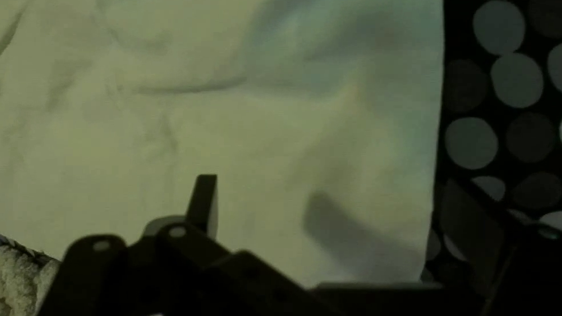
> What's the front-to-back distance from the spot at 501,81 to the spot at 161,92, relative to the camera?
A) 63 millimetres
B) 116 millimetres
A) 63 millimetres
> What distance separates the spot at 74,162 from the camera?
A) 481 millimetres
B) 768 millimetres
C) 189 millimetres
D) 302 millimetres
D) 302 millimetres
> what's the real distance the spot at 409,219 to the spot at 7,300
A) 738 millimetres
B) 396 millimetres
B) 396 millimetres
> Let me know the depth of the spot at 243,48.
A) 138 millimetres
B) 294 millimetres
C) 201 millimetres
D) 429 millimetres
C) 201 millimetres
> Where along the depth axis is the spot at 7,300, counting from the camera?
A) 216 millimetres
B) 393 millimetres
B) 393 millimetres
